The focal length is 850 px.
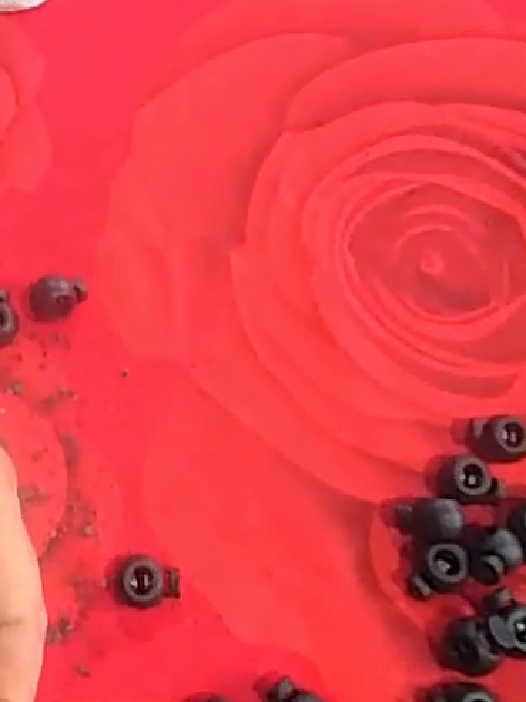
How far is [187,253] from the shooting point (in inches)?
11.86

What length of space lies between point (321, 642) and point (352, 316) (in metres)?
0.108

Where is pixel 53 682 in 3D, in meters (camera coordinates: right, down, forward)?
(-0.062, 0.096, 0.248)

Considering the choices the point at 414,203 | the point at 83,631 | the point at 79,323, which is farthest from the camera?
the point at 414,203

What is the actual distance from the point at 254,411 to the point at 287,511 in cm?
3.4

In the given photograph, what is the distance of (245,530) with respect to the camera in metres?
0.275

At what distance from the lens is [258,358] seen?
29.5cm

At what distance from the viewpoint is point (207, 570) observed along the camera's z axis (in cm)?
26.8

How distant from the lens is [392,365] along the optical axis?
0.984 feet

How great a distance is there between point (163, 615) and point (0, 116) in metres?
0.189

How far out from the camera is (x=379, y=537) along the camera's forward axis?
0.921ft

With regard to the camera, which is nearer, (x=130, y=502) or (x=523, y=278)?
(x=130, y=502)

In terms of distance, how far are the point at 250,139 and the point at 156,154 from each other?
0.120 ft

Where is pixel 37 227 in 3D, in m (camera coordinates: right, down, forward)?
(-0.082, -0.045, 0.297)

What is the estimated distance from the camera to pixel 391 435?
0.292 m

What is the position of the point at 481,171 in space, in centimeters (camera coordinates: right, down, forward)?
(8.0, -6.7, 32.8)

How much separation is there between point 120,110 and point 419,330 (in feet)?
0.448

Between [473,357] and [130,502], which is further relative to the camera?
[473,357]

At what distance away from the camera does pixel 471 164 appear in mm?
329

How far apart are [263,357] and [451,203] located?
0.305 feet

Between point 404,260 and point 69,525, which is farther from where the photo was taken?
point 404,260

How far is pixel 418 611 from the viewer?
27.1cm

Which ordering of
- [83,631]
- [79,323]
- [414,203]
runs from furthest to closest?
[414,203], [79,323], [83,631]
